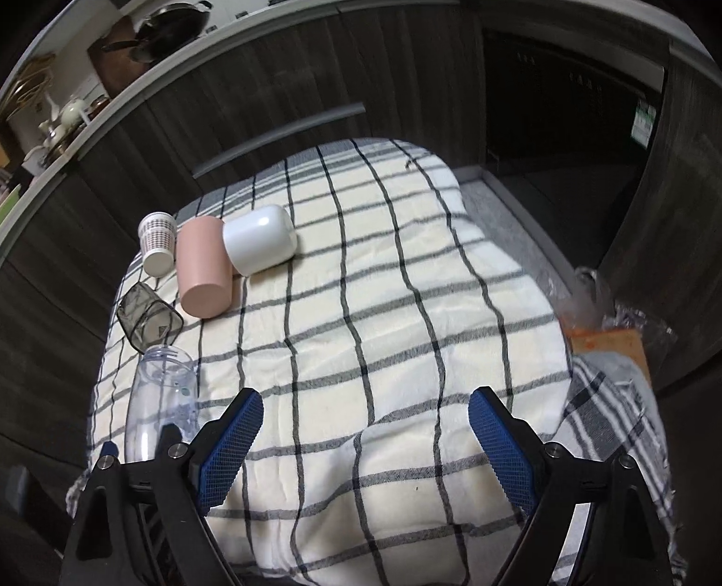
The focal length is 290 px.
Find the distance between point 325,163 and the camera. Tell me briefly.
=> Close to 0.427 metres.
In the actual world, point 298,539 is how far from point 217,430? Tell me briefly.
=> Roughly 0.143 metres.
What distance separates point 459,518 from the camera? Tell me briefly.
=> Approximately 0.137 metres.
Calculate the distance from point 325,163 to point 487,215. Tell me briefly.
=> It comes to 0.722 metres.
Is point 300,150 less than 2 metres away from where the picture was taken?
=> yep
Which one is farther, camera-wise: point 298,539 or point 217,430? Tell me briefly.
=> I'd go with point 298,539.
